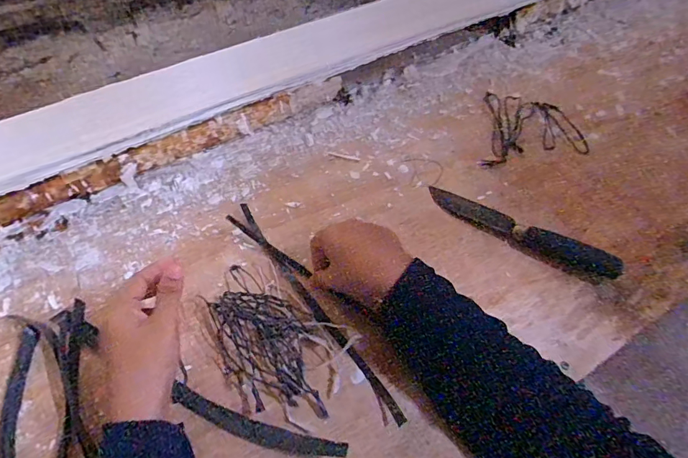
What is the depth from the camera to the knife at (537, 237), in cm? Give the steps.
Edges: (431, 198), (623, 271)
True size parallel to the image plane ≈ 23.6 cm
Size in pixels = √((623 - 431)² + (271 - 198)²) = 205 px
Focal length ≈ 430 px
Depth = focal length × true size / size in pixels = 430 × 23.6 / 205 = 49.5 cm
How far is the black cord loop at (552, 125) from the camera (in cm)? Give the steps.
Edges: (490, 146), (590, 146)
True size parallel to the image plane ≈ 14.0 cm
Size in pixels = 590 - 490 = 100 px
Depth = focal length × true size / size in pixels = 430 × 14.0 / 100 = 60.2 cm
